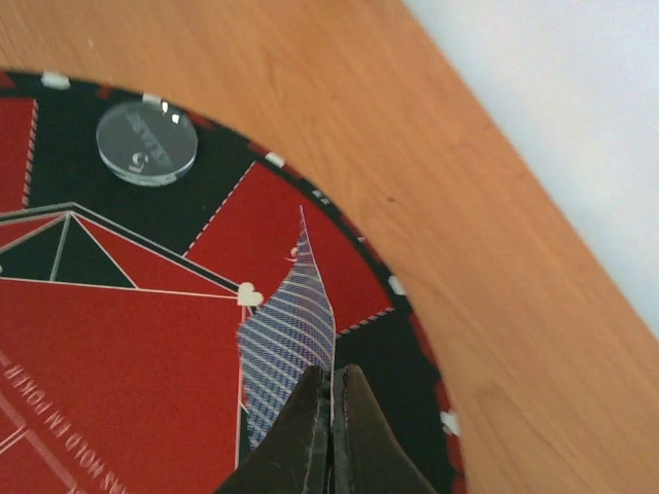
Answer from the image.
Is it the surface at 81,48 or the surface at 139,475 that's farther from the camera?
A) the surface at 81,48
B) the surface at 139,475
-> A
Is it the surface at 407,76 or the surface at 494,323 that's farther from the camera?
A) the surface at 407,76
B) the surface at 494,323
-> A
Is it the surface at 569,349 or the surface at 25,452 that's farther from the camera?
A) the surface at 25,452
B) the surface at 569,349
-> B
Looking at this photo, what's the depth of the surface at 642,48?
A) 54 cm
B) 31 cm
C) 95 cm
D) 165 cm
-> B
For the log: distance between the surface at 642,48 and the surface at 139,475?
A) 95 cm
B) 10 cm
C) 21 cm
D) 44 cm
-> D
